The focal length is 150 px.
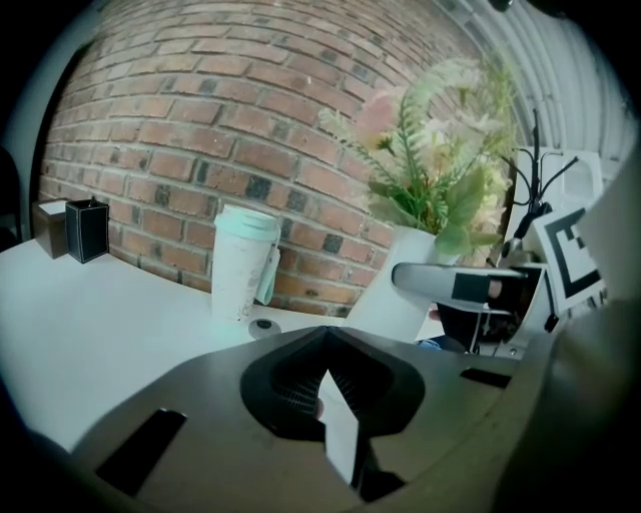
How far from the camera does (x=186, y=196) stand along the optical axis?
0.216 metres

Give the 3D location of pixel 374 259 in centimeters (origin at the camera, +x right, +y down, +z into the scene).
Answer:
(13.2, 1.0, 37.0)

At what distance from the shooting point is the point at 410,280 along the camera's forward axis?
0.119 m

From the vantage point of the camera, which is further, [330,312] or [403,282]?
[330,312]

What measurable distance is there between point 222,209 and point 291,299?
0.239 meters

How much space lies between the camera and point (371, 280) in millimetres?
389

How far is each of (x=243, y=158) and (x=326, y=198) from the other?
172 mm

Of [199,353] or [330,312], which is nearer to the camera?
[199,353]

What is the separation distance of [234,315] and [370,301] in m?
0.204

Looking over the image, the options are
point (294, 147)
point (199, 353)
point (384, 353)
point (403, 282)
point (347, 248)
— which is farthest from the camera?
point (347, 248)

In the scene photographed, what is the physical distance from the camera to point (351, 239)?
335 millimetres

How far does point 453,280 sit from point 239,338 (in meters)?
0.284

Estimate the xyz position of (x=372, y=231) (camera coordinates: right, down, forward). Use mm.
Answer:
(118, -54, 343)

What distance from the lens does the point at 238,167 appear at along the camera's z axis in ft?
0.754

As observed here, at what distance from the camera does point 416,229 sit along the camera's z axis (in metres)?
0.127

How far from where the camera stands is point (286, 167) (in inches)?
9.96

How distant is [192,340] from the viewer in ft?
0.543
